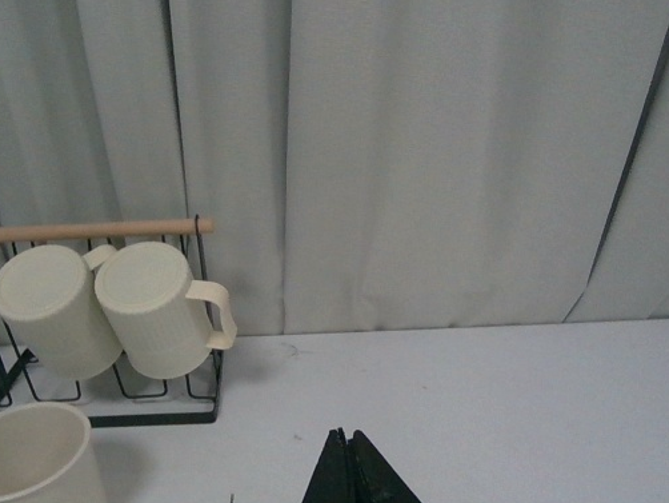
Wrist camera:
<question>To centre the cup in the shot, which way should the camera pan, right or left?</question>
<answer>left</answer>
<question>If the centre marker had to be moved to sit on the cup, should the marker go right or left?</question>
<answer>left</answer>
